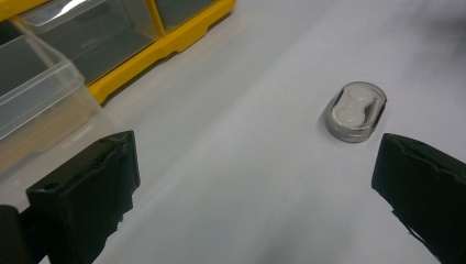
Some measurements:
width across the capsule (cm) = 4
the capsule distance to camera (cm) = 21
